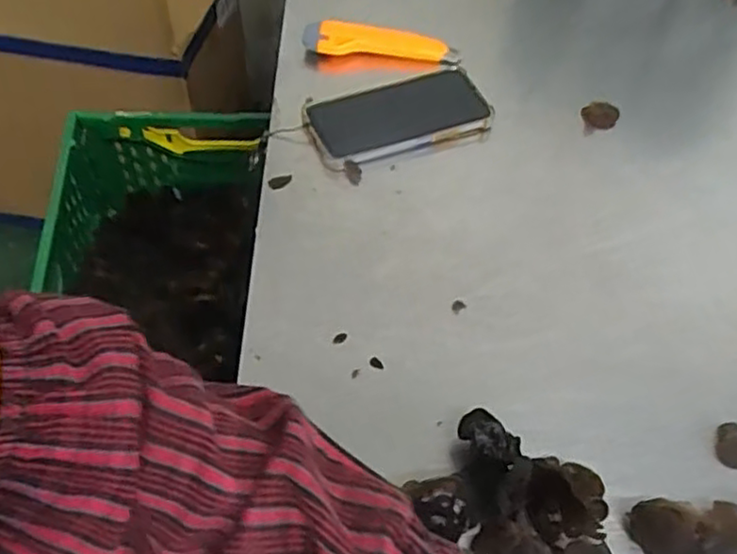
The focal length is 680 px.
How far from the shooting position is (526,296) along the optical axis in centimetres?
53.2

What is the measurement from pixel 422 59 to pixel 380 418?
15.08 inches

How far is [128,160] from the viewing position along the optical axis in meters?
1.002

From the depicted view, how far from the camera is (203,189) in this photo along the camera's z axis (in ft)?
3.561

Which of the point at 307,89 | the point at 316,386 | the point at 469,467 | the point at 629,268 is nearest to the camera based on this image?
the point at 469,467

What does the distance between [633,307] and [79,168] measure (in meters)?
0.809

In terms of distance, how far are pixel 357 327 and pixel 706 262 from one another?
0.303 metres

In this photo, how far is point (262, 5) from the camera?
4.612 feet

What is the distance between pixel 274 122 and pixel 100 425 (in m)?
0.394

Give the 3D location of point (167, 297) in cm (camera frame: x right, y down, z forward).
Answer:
(-24.5, 2.5, 83.2)

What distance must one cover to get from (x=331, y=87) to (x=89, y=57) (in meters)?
0.690

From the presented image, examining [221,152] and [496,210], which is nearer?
[496,210]

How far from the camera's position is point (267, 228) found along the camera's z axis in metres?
0.557

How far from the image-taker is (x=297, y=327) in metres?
0.507

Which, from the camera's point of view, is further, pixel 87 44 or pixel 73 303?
pixel 87 44

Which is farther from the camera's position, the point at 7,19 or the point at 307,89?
the point at 7,19

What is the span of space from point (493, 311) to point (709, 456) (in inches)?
7.06

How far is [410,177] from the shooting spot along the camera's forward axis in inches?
23.59

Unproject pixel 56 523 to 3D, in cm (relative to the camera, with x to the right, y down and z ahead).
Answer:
(-13.2, 10.4, 28.7)

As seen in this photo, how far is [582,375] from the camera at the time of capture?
492 millimetres

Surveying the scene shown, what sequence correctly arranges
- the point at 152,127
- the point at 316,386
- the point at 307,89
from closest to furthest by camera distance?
the point at 316,386, the point at 307,89, the point at 152,127

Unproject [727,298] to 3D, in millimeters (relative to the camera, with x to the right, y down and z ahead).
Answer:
(289, 17, 544)

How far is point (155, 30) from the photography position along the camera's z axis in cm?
108.0
